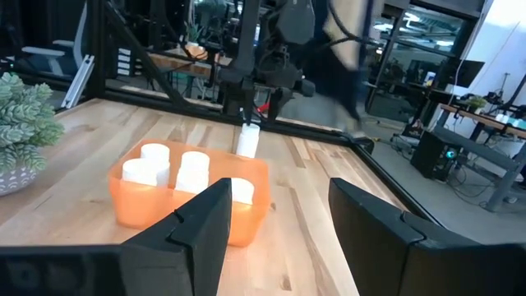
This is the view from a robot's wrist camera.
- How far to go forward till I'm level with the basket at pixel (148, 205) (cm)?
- 15.8 centimetres
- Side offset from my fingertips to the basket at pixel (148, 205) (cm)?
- 13.5 centimetres to the left
